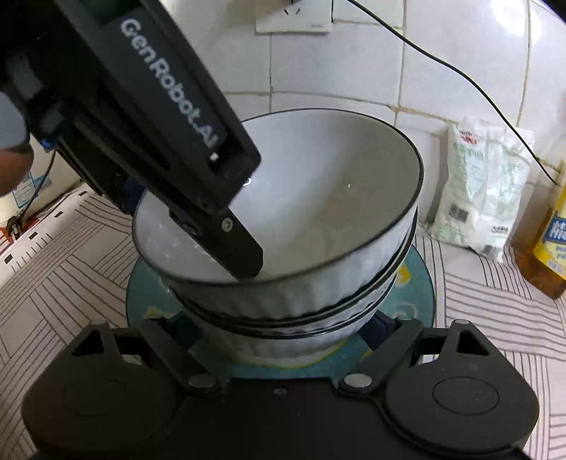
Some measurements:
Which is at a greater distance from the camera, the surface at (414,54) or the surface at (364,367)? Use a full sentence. Comparing how far the surface at (414,54) and the surface at (364,367) are from the camera, the farther is the surface at (414,54).
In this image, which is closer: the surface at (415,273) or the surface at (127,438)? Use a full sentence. Of the surface at (127,438) and the surface at (415,273), the one nearer the lens is the surface at (127,438).
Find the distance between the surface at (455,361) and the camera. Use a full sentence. From where the picture was taken, the surface at (455,361) is about 5.7 centimetres away.
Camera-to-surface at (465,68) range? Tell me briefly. The camera depth at the surface at (465,68) is 17.5 centimetres.
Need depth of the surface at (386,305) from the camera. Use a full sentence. Relative to the camera, the surface at (386,305) sits at a depth of 15.9 centimetres.
